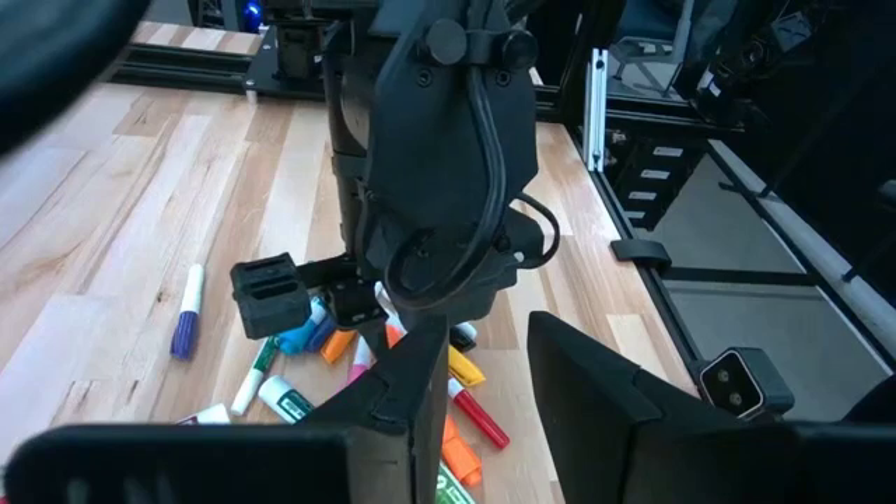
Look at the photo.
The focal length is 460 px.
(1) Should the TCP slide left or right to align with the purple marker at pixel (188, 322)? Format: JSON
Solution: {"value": "left"}
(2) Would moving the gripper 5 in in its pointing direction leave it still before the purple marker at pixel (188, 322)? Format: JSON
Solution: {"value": true}
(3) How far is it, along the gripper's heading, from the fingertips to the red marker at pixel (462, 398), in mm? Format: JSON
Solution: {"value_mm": 169}
